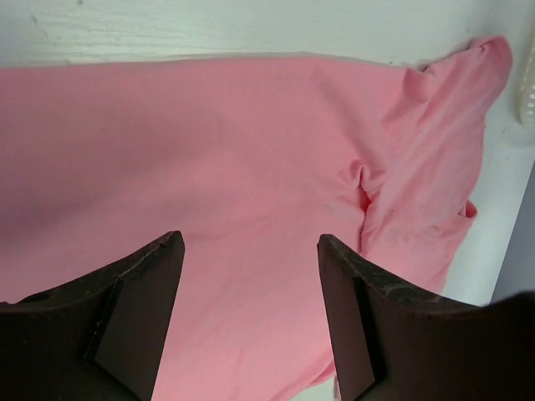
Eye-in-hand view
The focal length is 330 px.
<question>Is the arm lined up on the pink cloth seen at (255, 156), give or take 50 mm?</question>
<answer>Yes.</answer>
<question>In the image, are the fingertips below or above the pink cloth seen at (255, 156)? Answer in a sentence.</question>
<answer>The fingertips appear below the pink cloth seen at (255, 156) in the image.</answer>
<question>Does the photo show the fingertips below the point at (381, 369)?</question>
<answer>No.</answer>
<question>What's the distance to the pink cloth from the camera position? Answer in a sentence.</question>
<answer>It's about 222 mm away.</answer>
